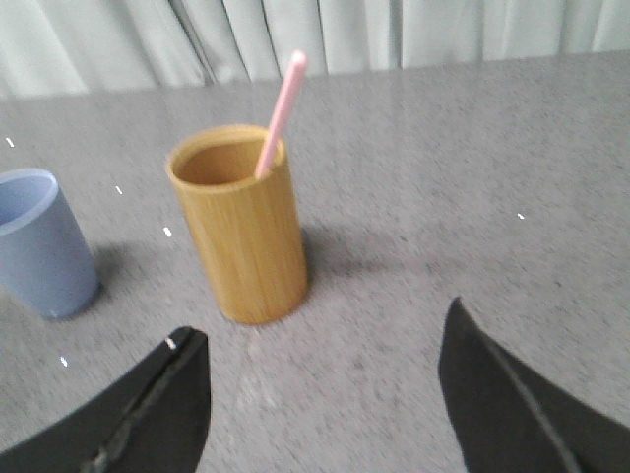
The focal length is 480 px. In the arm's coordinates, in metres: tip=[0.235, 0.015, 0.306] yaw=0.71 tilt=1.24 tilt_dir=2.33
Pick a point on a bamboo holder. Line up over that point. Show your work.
Bamboo holder: at (241, 223)
Going straight down, the gripper lands: below the picture
Gap right in the picture ≈ -0.065 m
Gap up in the picture ≈ 0.176 m
Picture right, in the arm's axes = (cos(yaw), sin(yaw)) = (cos(0.71), sin(0.71)) = (0.758, 0.652)
Picture up, in the arm's axes = (-sin(yaw), cos(yaw)) = (-0.652, 0.758)
Move = gap right × picture right + gap up × picture up = -0.065 × (0.758, 0.652) + 0.176 × (-0.652, 0.758) = (-0.164, 0.091) m
New position = tip + move = (0.235, 0.015) + (-0.164, 0.091) = (0.071, 0.106) m
Distance to move = √((-0.164)² + 0.091²) = 0.188 m
Lined up already (within 0.02 m)? 0.188 ≥ 0.02, so no
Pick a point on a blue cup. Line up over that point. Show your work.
Blue cup: at (40, 241)
Going straight down, the gripper lands: below the picture
Gap right in the picture ≈ -0.223 m
Gap up in the picture ≈ 0.201 m
Picture right, in the arm's axes = (cos(yaw), sin(yaw)) = (cos(0.71), sin(0.71)) = (0.758, 0.652)
Picture up, in the arm's axes = (-sin(yaw), cos(yaw)) = (-0.652, 0.758)
Move = gap right × picture right + gap up × picture up = -0.223 × (0.758, 0.652) + 0.201 × (-0.652, 0.758) = (-0.300, 0.007) m
New position = tip + move = (0.235, 0.015) + (-0.300, 0.007) = (-0.065, 0.022) m
Distance to move = √((-0.300)² + 0.007²) = 0.300 m
Lined up already (within 0.02 m)? 0.300 ≥ 0.02, so no
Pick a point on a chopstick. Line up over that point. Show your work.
Chopstick: at (279, 113)
Going straight down, the gripper lands: below the picture
Gap right in the picture ≈ -0.026 m
Gap up in the picture ≈ 0.183 m
Picture right, in the arm's axes = (cos(yaw), sin(yaw)) = (cos(0.71), sin(0.71)) = (0.758, 0.652)
Picture up, in the arm's axes = (-sin(yaw), cos(yaw)) = (-0.652, 0.758)
Move = gap right × picture right + gap up × picture up = -0.026 × (0.758, 0.652) + 0.183 × (-0.652, 0.758) = (-0.139, 0.122) m
New position = tip + move = (0.235, 0.015) + (-0.139, 0.122) = (0.096, 0.137) m
Distance to move = √((-0.139)² + 0.122²) = 0.185 m
Lined up already (within 0.02 m)? 0.185 ≥ 0.02, so no
